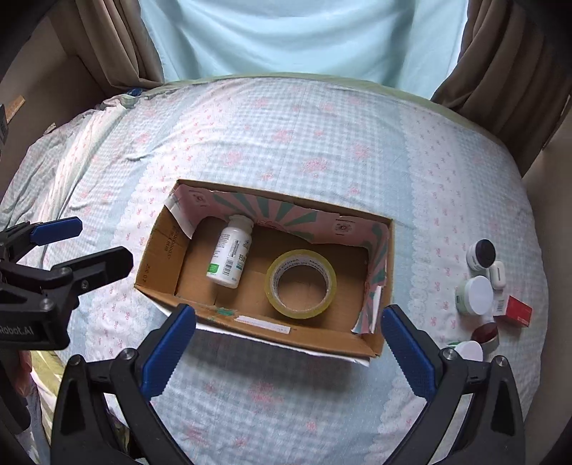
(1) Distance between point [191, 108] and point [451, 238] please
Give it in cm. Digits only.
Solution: 66.4
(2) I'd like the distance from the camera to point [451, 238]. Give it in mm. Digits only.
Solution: 298
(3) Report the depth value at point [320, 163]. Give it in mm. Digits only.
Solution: 363
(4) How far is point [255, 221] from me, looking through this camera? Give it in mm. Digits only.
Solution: 314
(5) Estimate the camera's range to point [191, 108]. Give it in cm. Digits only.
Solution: 46.6
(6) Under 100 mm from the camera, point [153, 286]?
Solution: no
